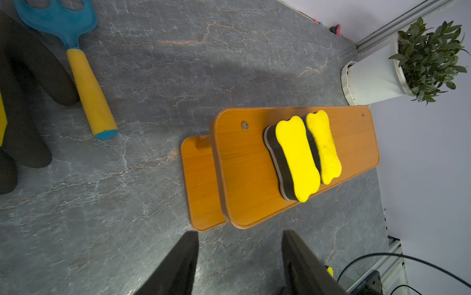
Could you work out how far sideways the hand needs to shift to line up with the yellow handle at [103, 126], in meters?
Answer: left: 0.156
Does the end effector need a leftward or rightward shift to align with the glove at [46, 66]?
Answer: left
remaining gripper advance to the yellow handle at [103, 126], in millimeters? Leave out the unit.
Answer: 120
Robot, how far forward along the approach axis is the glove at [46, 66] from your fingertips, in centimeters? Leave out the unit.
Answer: 13.2
